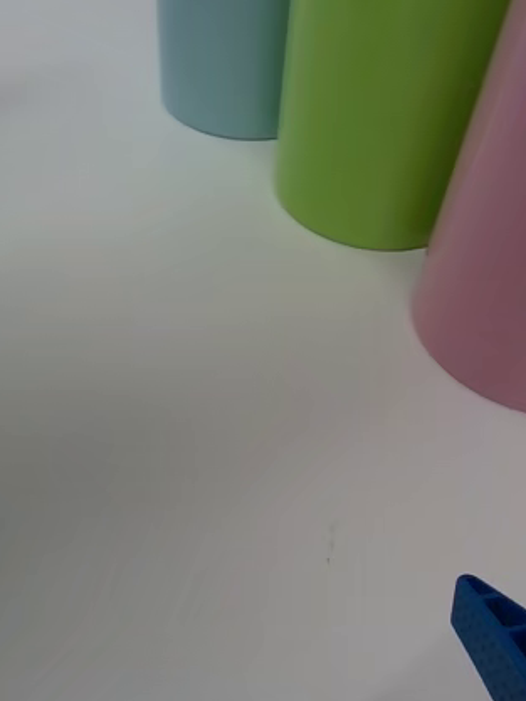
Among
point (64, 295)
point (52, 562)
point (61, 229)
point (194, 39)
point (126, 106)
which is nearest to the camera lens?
point (52, 562)

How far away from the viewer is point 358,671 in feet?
0.949

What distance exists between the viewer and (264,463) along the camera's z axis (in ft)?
1.178

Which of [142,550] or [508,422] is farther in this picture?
[508,422]

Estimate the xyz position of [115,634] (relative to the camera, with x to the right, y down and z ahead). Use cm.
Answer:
(-6.8, 13.0, 28.8)

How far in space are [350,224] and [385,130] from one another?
0.072m

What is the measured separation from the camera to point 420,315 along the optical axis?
42.8cm

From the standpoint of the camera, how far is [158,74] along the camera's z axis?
63.3 centimetres

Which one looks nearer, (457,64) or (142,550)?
(142,550)

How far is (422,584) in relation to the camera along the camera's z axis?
32.1 centimetres

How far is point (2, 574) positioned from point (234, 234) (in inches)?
11.23

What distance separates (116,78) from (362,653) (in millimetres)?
540

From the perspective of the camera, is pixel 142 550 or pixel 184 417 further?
pixel 184 417

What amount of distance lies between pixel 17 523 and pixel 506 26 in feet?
1.090

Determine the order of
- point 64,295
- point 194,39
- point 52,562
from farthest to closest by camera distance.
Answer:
point 194,39
point 64,295
point 52,562

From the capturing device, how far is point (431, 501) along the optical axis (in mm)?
353

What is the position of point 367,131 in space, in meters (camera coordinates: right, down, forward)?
(0.063, -0.133, 0.426)

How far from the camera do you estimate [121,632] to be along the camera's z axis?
0.949ft

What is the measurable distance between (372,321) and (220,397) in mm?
118

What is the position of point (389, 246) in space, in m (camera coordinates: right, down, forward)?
(0.088, -0.072, 0.484)

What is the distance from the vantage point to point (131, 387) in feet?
1.264

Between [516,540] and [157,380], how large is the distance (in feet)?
0.704

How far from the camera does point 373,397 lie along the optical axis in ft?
1.302
